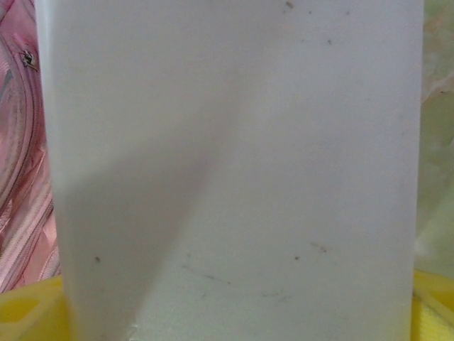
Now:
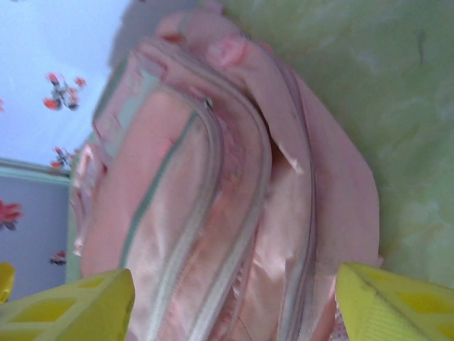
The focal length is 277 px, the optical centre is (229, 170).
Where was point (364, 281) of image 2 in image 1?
on the gripper
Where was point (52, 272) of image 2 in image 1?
out of view
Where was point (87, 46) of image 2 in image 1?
out of view
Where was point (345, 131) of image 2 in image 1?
hidden
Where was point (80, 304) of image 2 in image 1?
on the gripper
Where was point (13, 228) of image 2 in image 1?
out of view
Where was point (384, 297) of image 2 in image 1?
on the gripper
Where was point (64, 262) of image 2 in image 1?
out of view
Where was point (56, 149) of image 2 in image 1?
out of view
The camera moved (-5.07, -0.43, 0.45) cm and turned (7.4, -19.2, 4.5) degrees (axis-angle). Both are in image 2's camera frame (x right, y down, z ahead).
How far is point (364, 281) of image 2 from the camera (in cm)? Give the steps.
Same point in image 1: it moves with the camera, so can't triangulate
Estimated depth ≈ 7.5 cm
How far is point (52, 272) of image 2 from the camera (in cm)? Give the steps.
Same point in image 1: out of view, so can't triangulate
Estimated depth ≈ 67.8 cm
